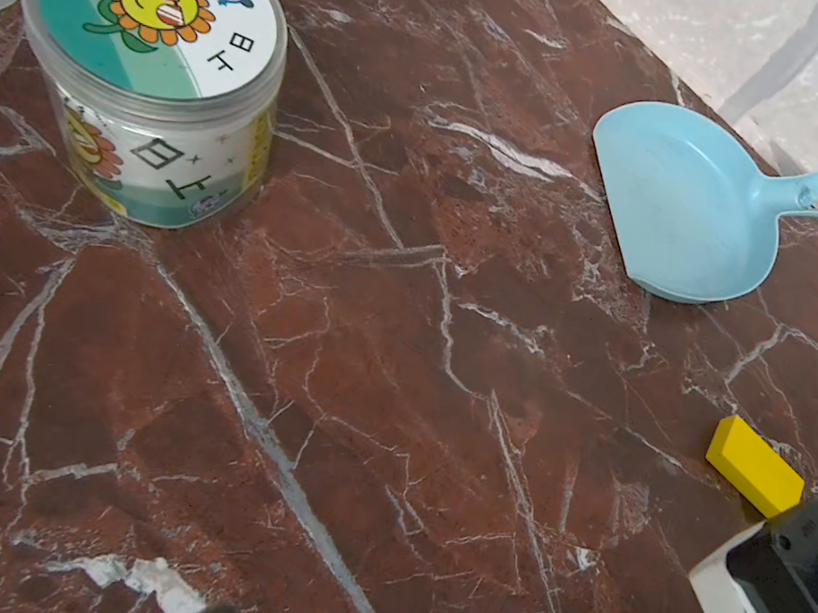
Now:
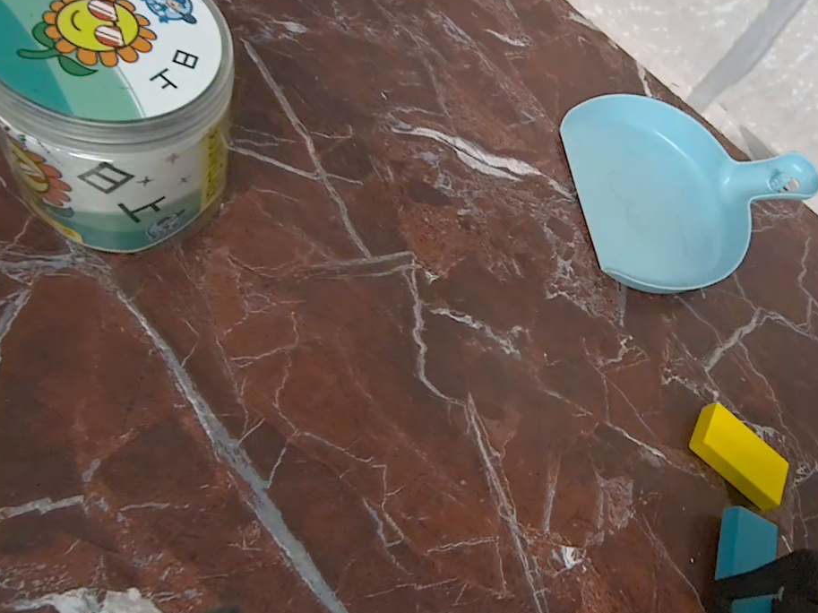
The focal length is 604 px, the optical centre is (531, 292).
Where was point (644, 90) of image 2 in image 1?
[677, 99]
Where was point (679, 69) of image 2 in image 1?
[713, 80]
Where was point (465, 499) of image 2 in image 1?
[484, 494]
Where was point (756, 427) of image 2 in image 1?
[773, 442]
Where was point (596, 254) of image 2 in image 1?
[622, 259]
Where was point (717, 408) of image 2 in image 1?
[735, 421]
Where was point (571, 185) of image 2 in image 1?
[601, 189]
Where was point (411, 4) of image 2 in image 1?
out of view
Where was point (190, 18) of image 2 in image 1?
[247, 2]
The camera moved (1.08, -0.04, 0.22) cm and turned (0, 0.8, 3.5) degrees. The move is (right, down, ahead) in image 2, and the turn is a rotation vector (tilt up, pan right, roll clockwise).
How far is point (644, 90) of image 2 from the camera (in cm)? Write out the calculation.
In image 1: (677, 99)
Lens distortion: small, but non-square pixels can throw off triangulation
Depth ≈ 49.2 cm
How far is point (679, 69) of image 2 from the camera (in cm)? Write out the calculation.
In image 1: (713, 80)
Lens distortion: small, but non-square pixels can throw off triangulation
Depth ≈ 51.3 cm
